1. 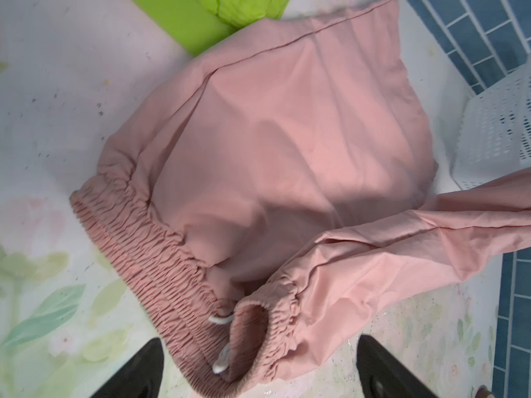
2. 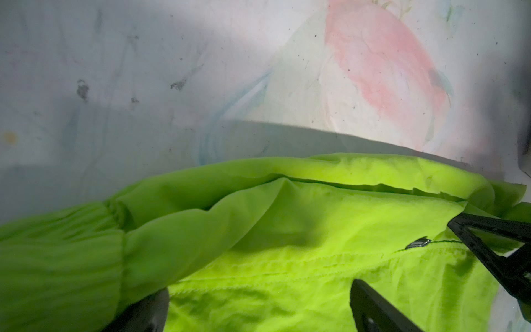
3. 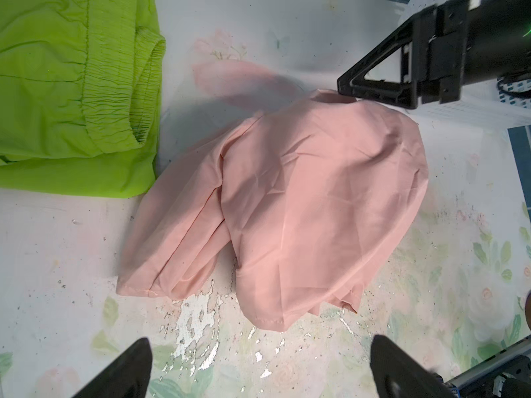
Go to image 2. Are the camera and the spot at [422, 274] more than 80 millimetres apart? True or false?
true
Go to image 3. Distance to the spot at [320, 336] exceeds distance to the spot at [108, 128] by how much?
The extra depth of the spot at [320, 336] over the spot at [108, 128] is 88 millimetres.
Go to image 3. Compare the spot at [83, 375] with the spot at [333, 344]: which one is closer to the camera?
Of the spot at [83, 375] and the spot at [333, 344], the shallower in depth is the spot at [83, 375].
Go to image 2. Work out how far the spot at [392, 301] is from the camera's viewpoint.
The depth at the spot at [392, 301] is 177 millimetres.
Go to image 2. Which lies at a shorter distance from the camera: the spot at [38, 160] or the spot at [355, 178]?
Between the spot at [38, 160] and the spot at [355, 178], the lens is nearest to the spot at [38, 160].
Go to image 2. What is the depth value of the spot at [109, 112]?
The camera is separated from the spot at [109, 112] by 90 millimetres.
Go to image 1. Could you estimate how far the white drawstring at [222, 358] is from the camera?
The white drawstring at [222, 358] is at a depth of 179 millimetres.
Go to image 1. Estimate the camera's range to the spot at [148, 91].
The spot at [148, 91] appears at a camera distance of 207 millimetres.
